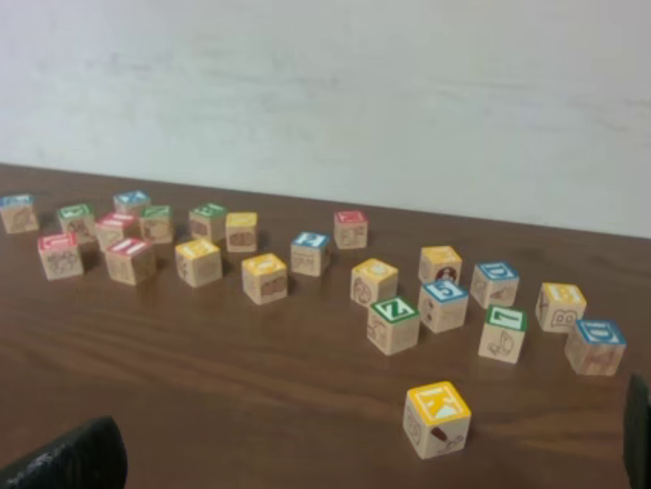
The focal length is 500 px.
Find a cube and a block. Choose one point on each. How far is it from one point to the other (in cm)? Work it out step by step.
Cube: at (504, 329), depth ≈ 37.1 cm
Block: at (436, 409), depth ≈ 29.6 cm
Gap in the image plane ≈ 7.2 cm
Depth gap = 37.1 − 29.6 = 7.5 cm
Straight-line distance = √(gap in the image plane² + depth gap²) = √(7.2² + 7.5²) = 10.4 cm
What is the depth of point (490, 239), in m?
0.566
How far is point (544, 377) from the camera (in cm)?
37.1
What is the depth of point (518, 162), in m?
0.575
